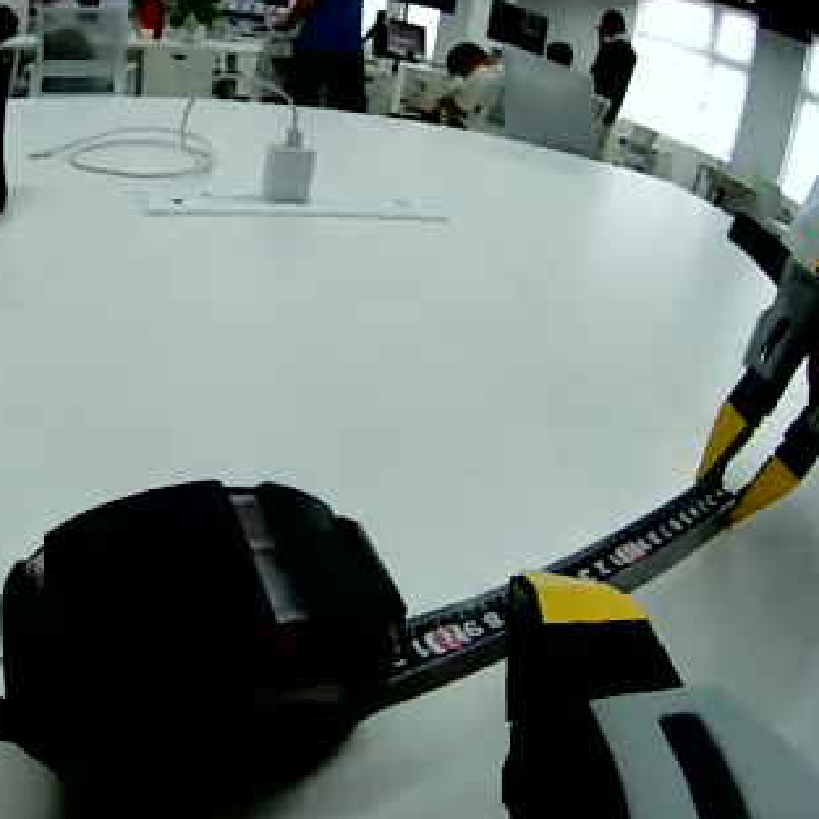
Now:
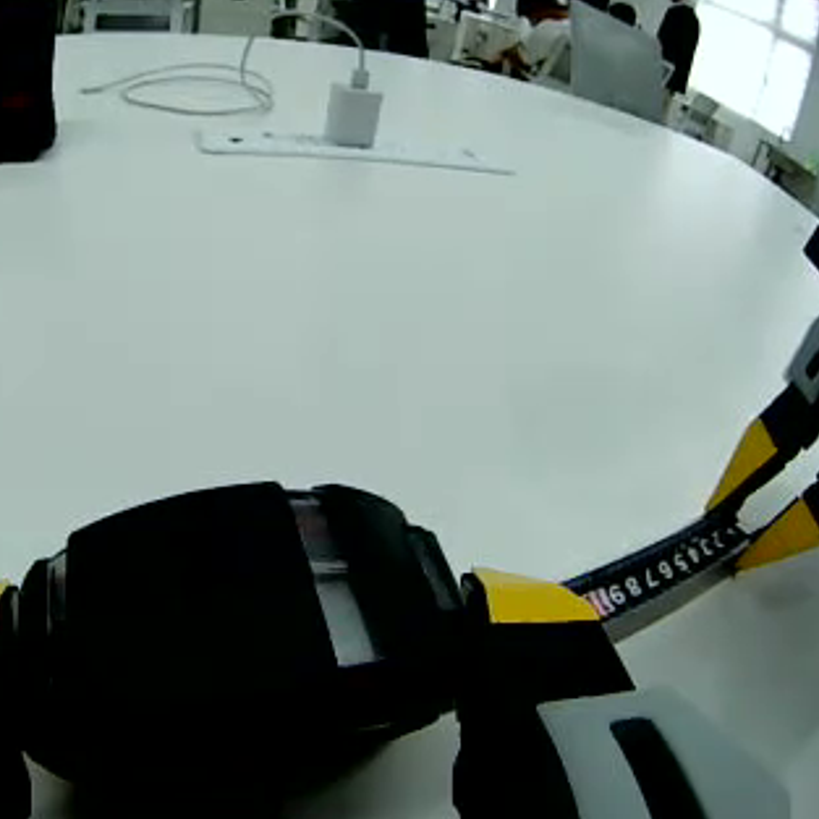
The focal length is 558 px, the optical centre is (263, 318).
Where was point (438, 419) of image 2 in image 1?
[377, 449]
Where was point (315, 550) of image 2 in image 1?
[253, 532]
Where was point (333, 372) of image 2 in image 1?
[276, 412]
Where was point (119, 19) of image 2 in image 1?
[64, 81]
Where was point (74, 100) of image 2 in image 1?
[24, 165]
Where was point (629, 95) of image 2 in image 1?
[564, 134]
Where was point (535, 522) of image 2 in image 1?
[475, 534]
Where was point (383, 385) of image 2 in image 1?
[324, 421]
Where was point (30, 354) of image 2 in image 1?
out of view
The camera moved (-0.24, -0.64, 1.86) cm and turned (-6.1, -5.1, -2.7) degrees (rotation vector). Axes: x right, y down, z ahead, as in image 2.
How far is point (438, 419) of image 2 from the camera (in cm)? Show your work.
In image 1: (377, 449)
Lens distortion: too large to triangulate
Depth: about 21.8 cm
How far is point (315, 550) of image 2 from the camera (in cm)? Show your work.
In image 1: (253, 532)
Lens distortion: too large to triangulate
Depth: about 7.5 cm
